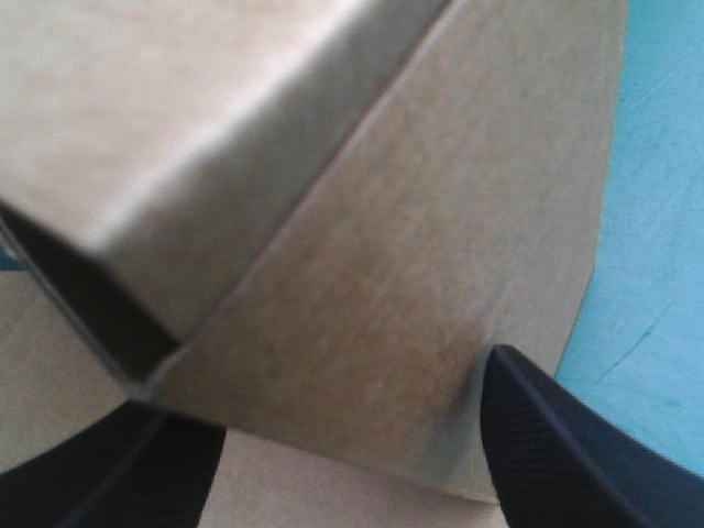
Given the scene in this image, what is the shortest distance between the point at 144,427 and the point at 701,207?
0.716 ft

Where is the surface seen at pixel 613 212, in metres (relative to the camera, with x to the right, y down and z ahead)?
(0.108, -0.011, 0.226)

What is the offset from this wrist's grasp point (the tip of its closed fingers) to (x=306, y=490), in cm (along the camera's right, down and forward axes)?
(-2.0, 7.2, 10.4)

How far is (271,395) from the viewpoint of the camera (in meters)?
0.066

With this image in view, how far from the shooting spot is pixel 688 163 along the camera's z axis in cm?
22.3

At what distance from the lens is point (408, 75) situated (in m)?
0.062

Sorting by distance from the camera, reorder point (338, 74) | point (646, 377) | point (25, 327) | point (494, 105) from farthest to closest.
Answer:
1. point (25, 327)
2. point (646, 377)
3. point (494, 105)
4. point (338, 74)

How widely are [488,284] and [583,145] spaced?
41mm

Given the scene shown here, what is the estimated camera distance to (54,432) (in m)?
0.280

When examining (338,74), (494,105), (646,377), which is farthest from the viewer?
(646,377)

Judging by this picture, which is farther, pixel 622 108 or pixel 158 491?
pixel 622 108

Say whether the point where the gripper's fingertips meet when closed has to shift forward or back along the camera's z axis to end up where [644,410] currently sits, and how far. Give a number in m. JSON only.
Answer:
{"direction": "forward", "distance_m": 0.075}

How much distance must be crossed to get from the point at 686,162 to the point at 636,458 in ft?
0.609

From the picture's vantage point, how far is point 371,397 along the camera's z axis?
0.086 meters

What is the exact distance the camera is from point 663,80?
239 millimetres

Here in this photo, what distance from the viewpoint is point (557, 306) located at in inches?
6.34

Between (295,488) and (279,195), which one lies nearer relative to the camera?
(279,195)

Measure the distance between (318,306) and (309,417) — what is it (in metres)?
0.018

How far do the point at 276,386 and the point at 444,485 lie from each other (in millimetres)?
92

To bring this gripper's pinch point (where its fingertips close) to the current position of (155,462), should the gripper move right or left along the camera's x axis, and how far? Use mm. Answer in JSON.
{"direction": "left", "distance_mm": 30}

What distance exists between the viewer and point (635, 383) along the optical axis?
0.201 m

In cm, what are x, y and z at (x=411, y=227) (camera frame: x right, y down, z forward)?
(0.9, -0.2, 7.6)

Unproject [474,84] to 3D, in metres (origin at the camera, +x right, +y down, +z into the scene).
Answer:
(0.017, -0.021, 0.074)

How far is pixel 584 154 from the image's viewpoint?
0.125m

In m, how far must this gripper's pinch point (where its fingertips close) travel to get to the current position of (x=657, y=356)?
0.137

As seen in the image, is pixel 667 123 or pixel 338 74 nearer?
pixel 338 74

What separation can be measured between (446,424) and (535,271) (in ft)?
0.134
